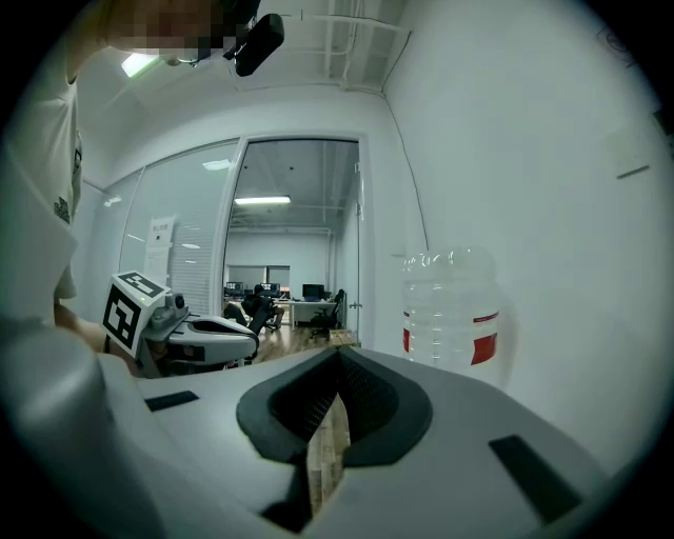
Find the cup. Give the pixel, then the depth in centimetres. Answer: I can't find the cup in this picture.
